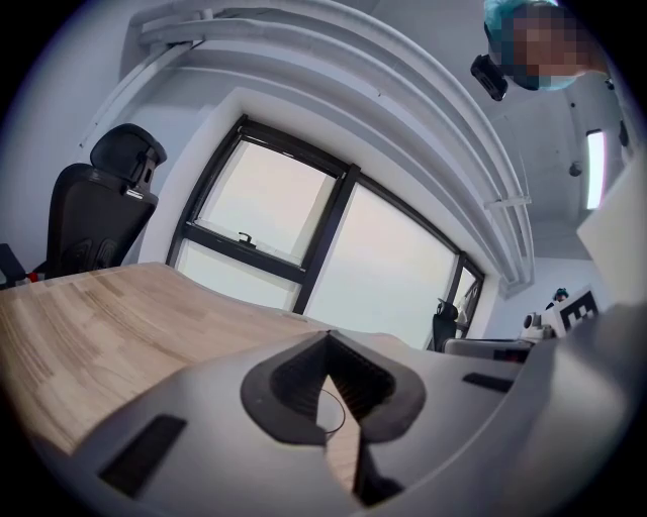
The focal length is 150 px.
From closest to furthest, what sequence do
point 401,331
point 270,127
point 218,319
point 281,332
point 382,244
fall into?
point 218,319 < point 281,332 < point 270,127 < point 382,244 < point 401,331

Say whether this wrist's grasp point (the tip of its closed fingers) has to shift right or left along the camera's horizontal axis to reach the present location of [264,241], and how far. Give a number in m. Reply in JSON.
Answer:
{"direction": "left", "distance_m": 0.392}

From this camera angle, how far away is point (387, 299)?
1247 mm

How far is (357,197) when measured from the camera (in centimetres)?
112.3

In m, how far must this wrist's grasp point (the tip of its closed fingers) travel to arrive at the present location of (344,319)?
1.121

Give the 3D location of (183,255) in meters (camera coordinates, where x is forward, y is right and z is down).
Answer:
(0.771, -0.895, -0.018)

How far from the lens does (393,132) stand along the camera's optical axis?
80.3 cm

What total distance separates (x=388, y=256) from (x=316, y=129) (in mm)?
1083

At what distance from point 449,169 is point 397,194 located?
46.3 cm

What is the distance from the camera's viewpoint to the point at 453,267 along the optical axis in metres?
1.538

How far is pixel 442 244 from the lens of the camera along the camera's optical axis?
1.445 metres

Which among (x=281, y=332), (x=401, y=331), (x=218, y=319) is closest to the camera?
(x=218, y=319)

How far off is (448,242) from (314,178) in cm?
154.4

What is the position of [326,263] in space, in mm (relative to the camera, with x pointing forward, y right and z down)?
(1070, 15, 30)

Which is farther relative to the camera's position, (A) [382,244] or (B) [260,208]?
(A) [382,244]

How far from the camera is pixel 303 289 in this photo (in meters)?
0.937

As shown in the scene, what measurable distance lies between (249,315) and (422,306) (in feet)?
5.259

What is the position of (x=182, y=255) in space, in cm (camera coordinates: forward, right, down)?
(76.8, -90.2, -1.8)

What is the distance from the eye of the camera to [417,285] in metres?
1.349

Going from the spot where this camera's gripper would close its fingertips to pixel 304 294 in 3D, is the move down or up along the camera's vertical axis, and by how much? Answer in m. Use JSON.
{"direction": "down", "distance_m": 0.171}

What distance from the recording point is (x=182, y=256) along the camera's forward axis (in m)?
0.769

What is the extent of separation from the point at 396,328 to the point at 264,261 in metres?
1.312

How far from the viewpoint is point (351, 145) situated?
831 millimetres

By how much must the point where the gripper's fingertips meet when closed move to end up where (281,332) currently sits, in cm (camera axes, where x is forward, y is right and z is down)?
(35.7, -14.8, 19.2)

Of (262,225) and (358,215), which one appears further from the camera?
(358,215)

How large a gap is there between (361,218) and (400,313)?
0.951m

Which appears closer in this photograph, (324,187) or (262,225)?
(262,225)
